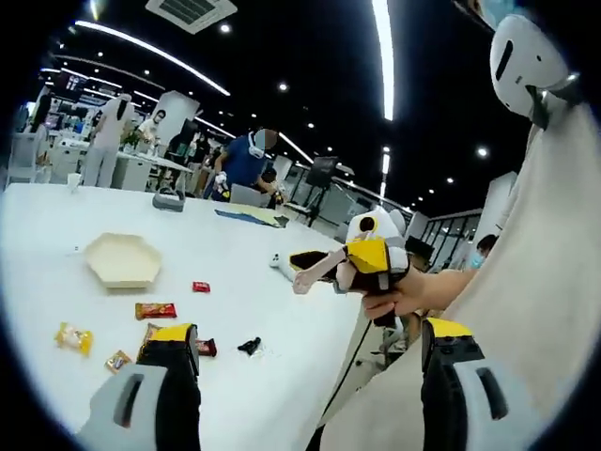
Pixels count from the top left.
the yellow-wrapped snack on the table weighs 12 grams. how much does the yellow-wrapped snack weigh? 12 grams
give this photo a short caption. snacks on a white table in a busy office
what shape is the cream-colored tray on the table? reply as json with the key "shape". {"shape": "hexagon"}
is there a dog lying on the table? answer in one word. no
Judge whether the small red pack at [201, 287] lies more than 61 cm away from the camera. No.
